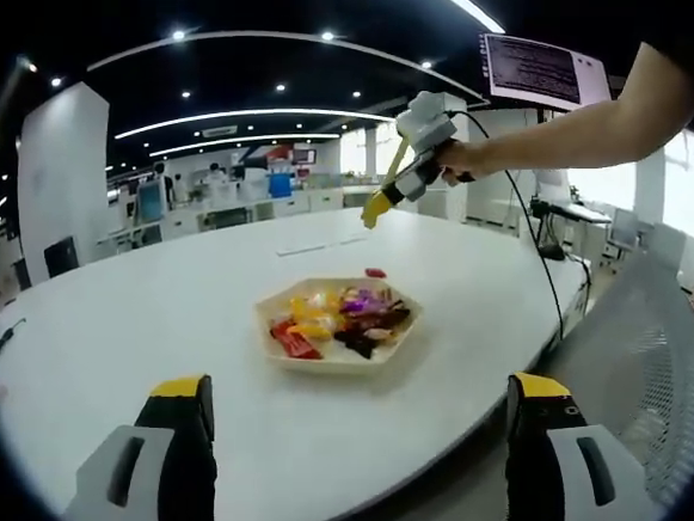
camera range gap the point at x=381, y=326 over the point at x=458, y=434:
13.5cm
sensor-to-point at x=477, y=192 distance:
437.3cm
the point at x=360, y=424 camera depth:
17.9cm
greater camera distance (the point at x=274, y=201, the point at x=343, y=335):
The point at x=274, y=201
